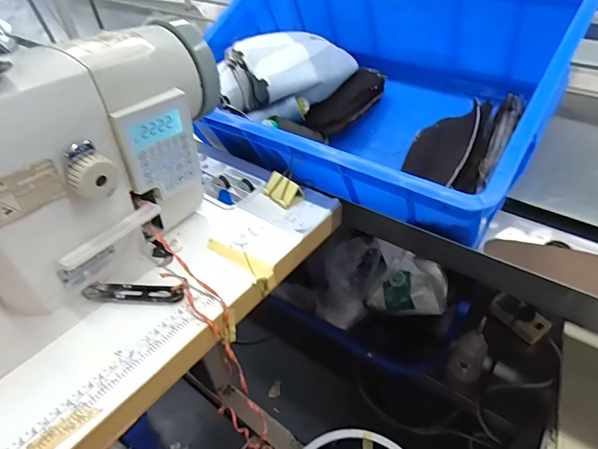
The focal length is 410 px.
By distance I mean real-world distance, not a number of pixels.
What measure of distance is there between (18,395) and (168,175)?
0.24 metres

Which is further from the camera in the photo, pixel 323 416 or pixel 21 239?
pixel 323 416

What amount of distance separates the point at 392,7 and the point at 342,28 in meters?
0.12

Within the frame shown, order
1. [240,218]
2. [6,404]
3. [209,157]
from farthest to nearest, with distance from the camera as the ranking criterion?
[209,157] → [240,218] → [6,404]

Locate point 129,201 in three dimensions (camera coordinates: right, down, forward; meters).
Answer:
(-0.181, -0.025, 0.436)

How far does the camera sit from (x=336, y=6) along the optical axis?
755 mm

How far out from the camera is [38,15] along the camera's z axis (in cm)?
63.8

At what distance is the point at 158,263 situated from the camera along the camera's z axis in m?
0.47

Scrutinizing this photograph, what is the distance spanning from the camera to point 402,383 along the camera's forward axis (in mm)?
1070

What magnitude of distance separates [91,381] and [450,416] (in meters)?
0.92

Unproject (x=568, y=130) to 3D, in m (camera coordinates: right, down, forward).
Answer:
(0.400, -0.140, 0.607)

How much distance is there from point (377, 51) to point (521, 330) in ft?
2.19

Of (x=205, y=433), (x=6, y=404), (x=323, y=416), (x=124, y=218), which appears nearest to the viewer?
(x=6, y=404)

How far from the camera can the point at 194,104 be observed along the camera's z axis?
1.550 ft

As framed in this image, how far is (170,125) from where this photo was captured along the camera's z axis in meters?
0.43

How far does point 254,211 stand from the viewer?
21.29 inches

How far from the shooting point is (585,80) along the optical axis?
669mm

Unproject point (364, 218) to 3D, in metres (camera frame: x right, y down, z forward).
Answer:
(0.121, -0.012, 0.753)

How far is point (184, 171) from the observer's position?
1.525 feet

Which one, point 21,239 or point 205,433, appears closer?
point 21,239

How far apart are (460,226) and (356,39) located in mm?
471

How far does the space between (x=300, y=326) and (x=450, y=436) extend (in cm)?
46.5

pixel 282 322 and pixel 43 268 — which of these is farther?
pixel 282 322
